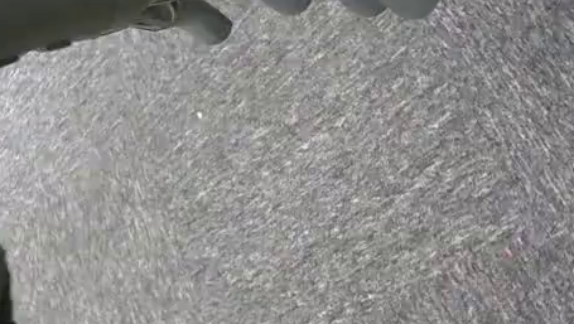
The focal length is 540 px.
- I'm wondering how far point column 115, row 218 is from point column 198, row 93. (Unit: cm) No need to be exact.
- 27 centimetres
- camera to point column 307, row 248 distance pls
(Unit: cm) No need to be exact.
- 70 centimetres
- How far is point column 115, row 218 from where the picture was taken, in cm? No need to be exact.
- 92 centimetres
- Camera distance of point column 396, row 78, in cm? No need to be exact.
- 65 centimetres
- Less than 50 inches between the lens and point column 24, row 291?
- Yes
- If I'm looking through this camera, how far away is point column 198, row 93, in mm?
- 846 millimetres
